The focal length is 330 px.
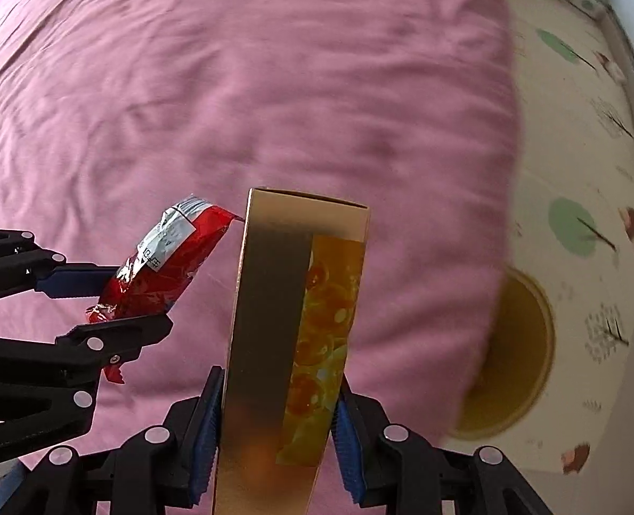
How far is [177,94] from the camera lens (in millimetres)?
255

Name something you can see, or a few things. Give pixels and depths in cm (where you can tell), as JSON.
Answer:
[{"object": "cream play mat", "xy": [595, 253]}, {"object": "pink sheet", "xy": [222, 93], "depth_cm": 25.1}, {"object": "tall gold carton", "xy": [281, 360], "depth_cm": 9.0}, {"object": "wrapper", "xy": [159, 269], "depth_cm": 13.5}]

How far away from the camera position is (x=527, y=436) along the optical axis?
657 millimetres

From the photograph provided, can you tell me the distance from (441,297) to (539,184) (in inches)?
30.80

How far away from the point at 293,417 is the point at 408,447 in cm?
3.7

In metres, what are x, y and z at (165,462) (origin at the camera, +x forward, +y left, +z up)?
(0.062, 0.036, -0.050)

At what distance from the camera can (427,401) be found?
20.7cm

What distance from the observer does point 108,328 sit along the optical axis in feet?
0.38

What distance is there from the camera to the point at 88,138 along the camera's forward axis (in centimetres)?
25.5

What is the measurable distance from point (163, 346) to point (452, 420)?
230 millimetres

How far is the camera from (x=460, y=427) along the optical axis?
17.69 inches

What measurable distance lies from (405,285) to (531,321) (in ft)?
1.41

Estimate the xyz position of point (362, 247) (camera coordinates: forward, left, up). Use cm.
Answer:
(9.4, -1.3, 0.3)

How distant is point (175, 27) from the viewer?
0.880 feet

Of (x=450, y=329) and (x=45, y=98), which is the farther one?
(x=45, y=98)

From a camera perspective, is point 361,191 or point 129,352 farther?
point 361,191

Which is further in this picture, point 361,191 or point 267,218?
point 361,191

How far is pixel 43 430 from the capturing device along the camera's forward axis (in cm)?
6.1
